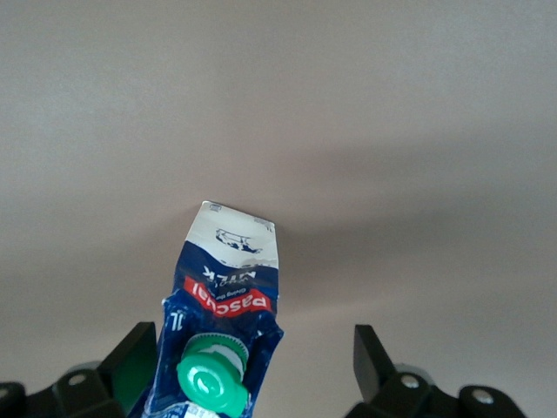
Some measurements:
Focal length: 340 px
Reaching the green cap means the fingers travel 0.8 inches left, 0.3 inches down and 0.7 inches back.
